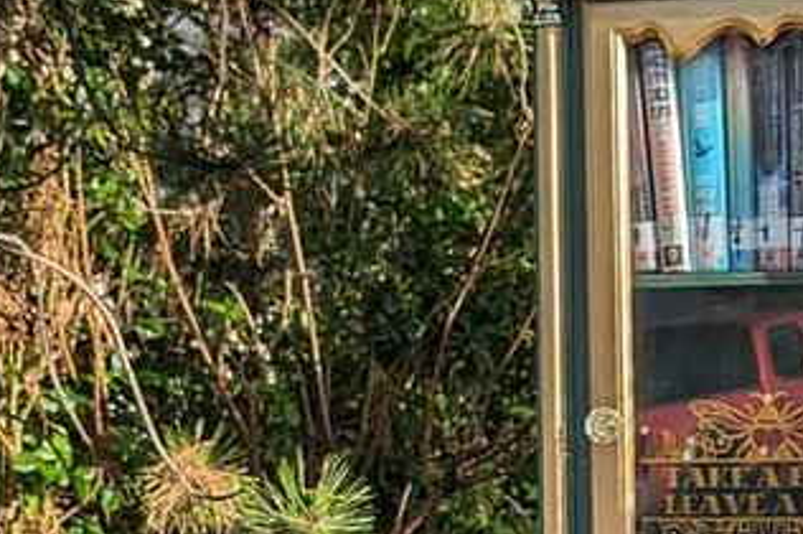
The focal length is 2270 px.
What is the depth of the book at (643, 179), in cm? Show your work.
Edges: (645, 55), (646, 275)
True size: about 26.9 cm
Apparent size = sqrt((646 - 645)^2 + (275 - 55)^2) = 220 px
Distance = focal length * true size / apparent size = 2270 * 26.9 / 220 = 277.6 cm
